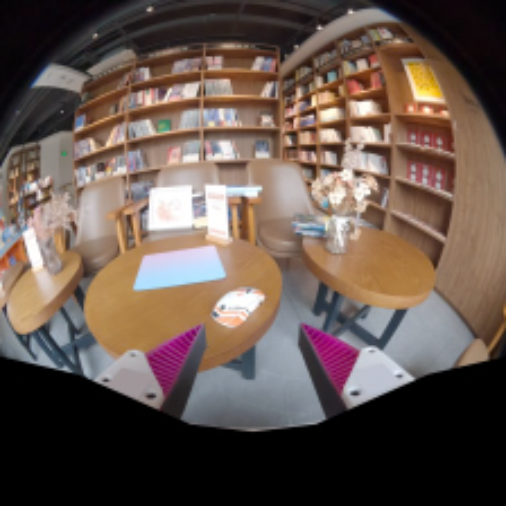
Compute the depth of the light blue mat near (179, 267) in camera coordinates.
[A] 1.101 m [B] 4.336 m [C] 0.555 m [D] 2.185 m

C

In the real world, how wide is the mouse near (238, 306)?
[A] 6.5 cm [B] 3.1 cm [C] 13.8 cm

A

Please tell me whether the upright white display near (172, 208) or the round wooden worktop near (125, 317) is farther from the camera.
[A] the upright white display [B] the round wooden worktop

A

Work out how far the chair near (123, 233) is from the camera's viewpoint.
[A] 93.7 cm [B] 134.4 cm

A

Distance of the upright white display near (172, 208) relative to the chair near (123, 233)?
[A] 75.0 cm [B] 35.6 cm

B

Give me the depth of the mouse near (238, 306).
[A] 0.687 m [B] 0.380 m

B

